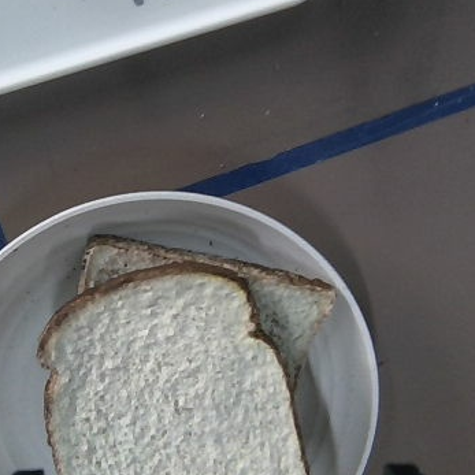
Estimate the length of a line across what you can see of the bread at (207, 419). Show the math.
Physical size ≈ 9.9 cm
Endpoints: (56, 465), (291, 395)
Apparent size = √((291 − 56)² + (465 − 395)²) = 245 px
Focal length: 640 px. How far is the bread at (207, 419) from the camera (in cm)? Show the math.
Depth = focal length × physical size ÷ apparent size = 640 × 9.9 ÷ 245 = 25.9 cm
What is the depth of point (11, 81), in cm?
25.8
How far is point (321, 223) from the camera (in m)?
0.292
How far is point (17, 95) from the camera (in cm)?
26.8
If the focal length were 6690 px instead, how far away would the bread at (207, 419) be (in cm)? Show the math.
Depth = focal length × physical size ÷ apparent size = 6690 × 9.9 ÷ 245 = 270.3 cm
